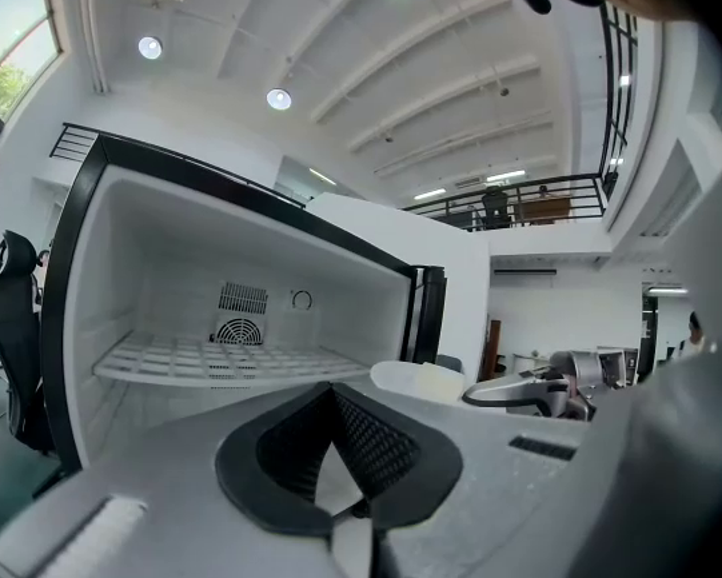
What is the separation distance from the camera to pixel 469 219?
12.136 ft

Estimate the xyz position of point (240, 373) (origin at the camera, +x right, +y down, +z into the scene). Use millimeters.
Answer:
(-136, 99, 198)

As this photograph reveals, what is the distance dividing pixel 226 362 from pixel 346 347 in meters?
0.217

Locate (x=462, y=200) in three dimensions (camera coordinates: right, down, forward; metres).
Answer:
(2.200, -1.858, 3.946)

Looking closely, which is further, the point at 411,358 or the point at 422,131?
the point at 422,131

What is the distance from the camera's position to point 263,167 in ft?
12.619

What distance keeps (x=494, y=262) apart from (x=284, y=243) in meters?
4.110

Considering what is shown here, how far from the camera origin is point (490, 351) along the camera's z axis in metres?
2.894

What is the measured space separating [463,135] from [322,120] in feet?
12.395

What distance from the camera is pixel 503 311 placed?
335.1cm

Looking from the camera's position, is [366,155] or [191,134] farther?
[366,155]

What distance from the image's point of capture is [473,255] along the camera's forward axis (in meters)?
2.085

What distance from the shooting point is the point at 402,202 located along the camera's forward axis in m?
6.964

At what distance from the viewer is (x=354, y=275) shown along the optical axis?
0.312m

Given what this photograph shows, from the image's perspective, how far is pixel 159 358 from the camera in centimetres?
15.1

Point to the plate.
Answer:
(422, 379)

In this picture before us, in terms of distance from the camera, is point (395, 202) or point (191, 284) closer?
point (191, 284)

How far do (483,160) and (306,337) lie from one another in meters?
7.088
